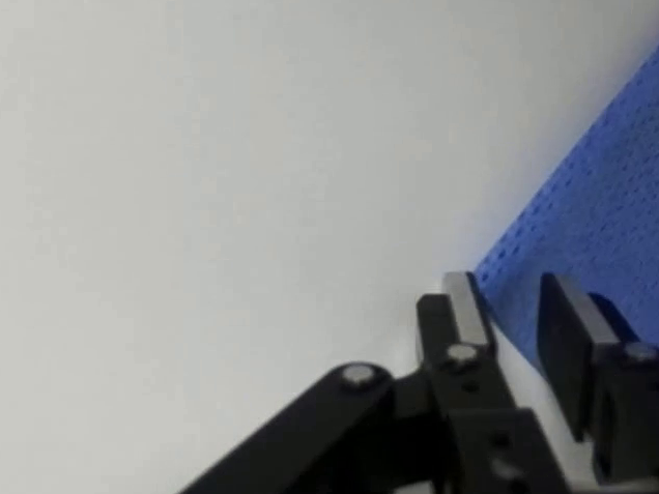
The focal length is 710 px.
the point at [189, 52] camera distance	0.14 meters
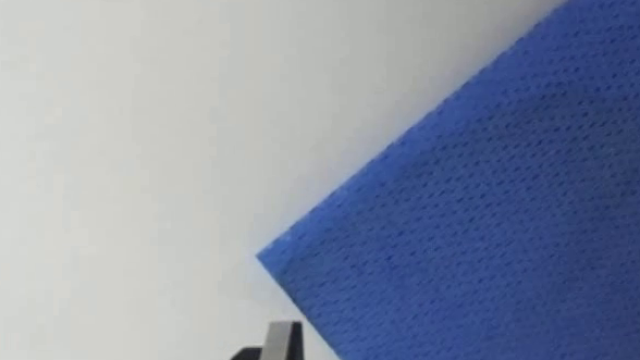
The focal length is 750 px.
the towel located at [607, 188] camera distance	0.24 meters
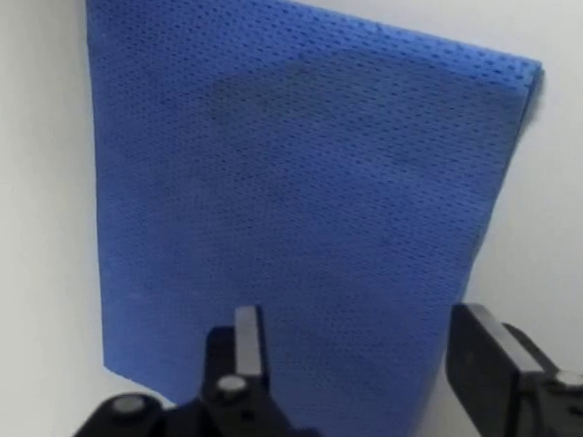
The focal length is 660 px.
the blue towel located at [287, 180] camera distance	0.29 meters
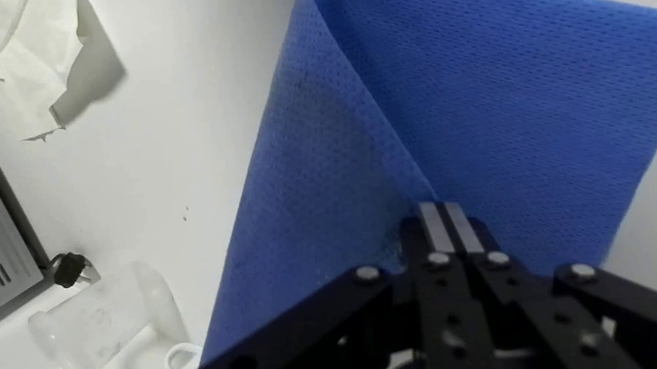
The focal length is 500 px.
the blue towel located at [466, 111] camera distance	0.27 meters
